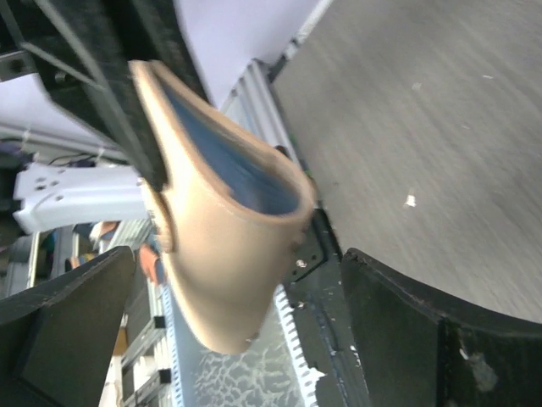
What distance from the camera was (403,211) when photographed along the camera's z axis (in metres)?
0.382

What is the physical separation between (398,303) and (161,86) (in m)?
0.088

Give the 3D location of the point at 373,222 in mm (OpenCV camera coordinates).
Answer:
(110, 21, 410)

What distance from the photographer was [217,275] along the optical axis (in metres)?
0.103

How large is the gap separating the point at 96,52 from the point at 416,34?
1.277 feet

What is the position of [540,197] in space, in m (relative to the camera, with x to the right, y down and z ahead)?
(0.203, -0.004, 0.292)

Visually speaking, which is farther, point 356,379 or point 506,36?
point 356,379

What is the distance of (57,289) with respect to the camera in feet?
0.296

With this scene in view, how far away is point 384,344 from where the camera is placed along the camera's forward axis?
0.339ft

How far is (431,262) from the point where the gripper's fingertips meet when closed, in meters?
0.262

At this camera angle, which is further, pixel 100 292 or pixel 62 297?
pixel 100 292

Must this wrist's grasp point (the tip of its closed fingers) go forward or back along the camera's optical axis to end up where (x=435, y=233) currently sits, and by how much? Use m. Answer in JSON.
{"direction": "forward", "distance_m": 0.204}

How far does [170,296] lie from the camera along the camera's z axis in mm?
794

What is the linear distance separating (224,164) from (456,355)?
0.061 meters

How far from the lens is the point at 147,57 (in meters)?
0.117

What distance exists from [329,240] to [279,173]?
378mm

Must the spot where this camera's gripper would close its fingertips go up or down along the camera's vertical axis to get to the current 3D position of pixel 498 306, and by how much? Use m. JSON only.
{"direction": "down", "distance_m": 0.062}

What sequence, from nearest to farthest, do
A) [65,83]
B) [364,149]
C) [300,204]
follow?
[300,204] → [65,83] → [364,149]

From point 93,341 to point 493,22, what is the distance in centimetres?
40.0

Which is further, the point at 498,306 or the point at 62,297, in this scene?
the point at 498,306

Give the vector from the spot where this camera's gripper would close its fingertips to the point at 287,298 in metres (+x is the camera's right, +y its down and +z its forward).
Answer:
(0.037, 0.108, 0.346)

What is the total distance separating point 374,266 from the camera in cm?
11.6

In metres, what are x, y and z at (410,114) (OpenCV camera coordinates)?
(0.144, -0.092, 0.394)

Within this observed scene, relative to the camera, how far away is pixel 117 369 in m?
0.927

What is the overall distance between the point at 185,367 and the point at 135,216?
420 mm

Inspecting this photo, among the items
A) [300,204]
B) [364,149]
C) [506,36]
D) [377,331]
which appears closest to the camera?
[300,204]

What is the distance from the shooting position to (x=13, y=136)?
2.058ft
